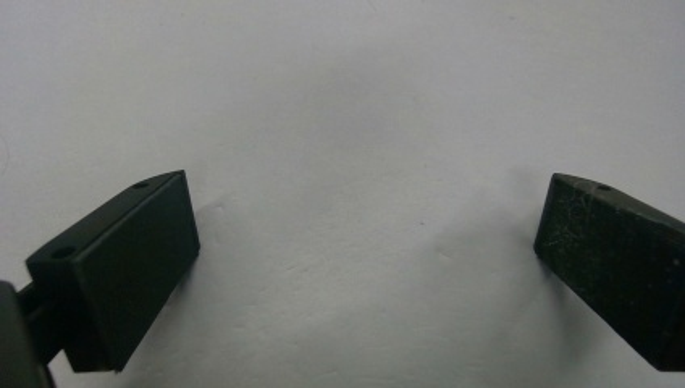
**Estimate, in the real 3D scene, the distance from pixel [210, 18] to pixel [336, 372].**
It's about 159 mm.

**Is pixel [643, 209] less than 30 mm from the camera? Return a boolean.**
false

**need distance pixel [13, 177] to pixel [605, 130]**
Around 239 mm, point to point.

